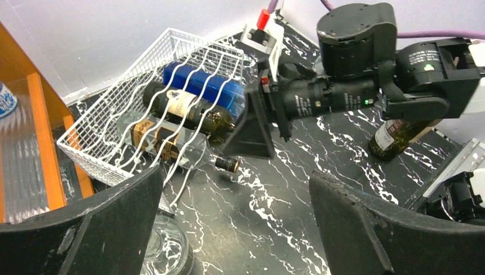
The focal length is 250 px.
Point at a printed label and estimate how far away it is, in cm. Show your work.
Pixel: (181, 98)
Edge pixels: (174, 114), (183, 91)
Size in the image = √((183 − 174)² + (114 − 91)²) = 25 px
Physical size ≈ 5.9 cm
Distance from the camera = focal length × physical size / size in the image = 250 × 5.9 / 25 = 59.0 cm
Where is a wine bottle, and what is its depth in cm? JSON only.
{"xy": [199, 154], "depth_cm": 56.7}
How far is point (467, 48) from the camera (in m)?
0.247
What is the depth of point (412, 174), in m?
0.595
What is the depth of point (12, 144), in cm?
39.2
